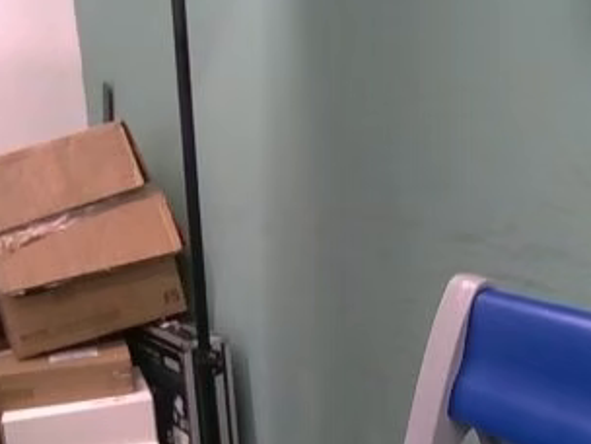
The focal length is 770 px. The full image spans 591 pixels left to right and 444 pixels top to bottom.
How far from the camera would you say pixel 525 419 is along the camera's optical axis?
347 millimetres

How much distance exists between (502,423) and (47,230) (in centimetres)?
147.3

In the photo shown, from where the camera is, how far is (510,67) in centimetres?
91.3

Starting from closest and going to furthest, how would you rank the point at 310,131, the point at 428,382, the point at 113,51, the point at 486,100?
the point at 428,382
the point at 486,100
the point at 310,131
the point at 113,51

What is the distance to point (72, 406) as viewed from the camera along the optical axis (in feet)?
5.404

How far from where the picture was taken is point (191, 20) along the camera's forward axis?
68.20 inches

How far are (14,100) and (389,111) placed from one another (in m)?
1.715

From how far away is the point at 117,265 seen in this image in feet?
5.654

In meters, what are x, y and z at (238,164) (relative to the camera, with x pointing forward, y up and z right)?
(1.608, 0.114, -0.114)

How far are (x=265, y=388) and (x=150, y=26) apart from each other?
3.131ft

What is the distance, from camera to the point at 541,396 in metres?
0.343

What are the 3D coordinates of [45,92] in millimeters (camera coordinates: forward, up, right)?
(2545, 399, -778)

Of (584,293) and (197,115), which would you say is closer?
(584,293)

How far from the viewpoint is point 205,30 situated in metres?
1.675

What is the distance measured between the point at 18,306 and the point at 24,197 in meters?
0.233

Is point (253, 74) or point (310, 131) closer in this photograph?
point (310, 131)

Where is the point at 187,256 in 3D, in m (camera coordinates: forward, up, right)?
(1.836, -0.083, -0.250)

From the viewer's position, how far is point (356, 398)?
1.302 meters

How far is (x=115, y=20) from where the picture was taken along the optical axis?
2228mm

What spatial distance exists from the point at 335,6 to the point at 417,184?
0.330 meters

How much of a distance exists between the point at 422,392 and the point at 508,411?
0.054m

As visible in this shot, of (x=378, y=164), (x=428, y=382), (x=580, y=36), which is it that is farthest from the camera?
(x=378, y=164)
